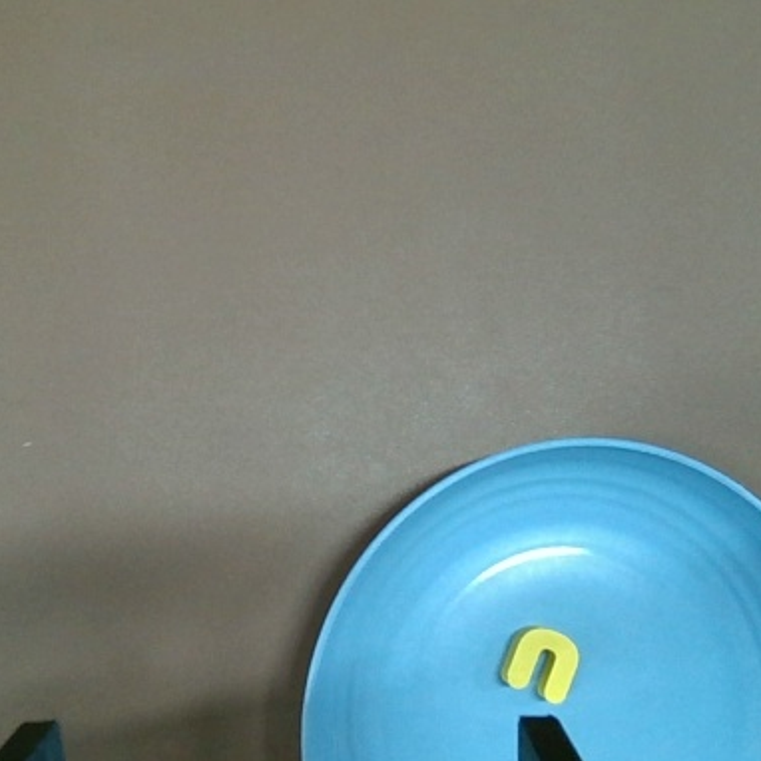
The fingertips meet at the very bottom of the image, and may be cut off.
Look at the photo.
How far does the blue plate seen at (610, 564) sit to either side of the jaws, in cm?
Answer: right 10.9cm
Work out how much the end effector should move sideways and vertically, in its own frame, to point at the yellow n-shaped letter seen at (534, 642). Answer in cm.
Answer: right 7.9cm and down 2.1cm
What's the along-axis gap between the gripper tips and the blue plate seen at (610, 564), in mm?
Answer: about 116mm
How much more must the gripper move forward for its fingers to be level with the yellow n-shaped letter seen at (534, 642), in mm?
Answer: about 104mm
